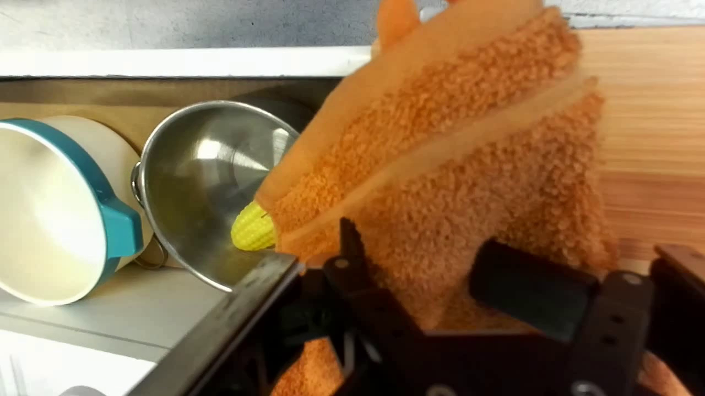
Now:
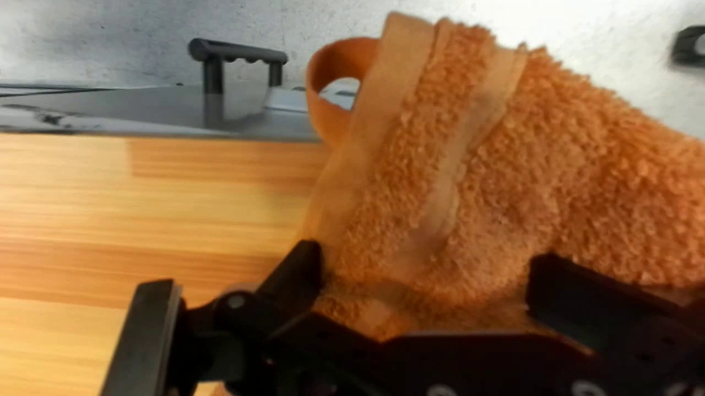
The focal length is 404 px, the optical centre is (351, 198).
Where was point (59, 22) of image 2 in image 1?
[210, 20]
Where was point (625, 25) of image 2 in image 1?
out of view
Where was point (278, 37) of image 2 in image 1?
hidden
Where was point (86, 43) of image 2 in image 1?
[234, 40]
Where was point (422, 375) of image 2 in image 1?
on the gripper
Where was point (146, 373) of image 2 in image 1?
on the gripper
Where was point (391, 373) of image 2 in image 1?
on the gripper
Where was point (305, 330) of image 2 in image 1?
on the gripper
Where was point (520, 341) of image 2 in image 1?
on the gripper
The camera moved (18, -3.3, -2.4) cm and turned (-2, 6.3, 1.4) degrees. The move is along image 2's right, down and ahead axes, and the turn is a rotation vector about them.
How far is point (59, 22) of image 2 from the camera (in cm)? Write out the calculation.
Same point in image 1: (210, 20)
Lens distortion: small
Corrected for the turn = (210, 20) rotated by (2, -6.3, -1.4) degrees = (150, -2)
Parallax in x = 150 - 59 = 91 px
Pixels from centre = 150 - 351 = -201 px
Depth = (focal length * move right - pixels from centre * move ahead) / parallax = (404 * 18 - (-201) * (-2.4)) / 91 = (7272 - 482.4) / 91 = 6789.6 / 91 = 74.6 cm
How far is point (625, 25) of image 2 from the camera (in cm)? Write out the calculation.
Same point in image 1: out of view, so can't triangulate
Depth by eye ≈ 64.6 cm
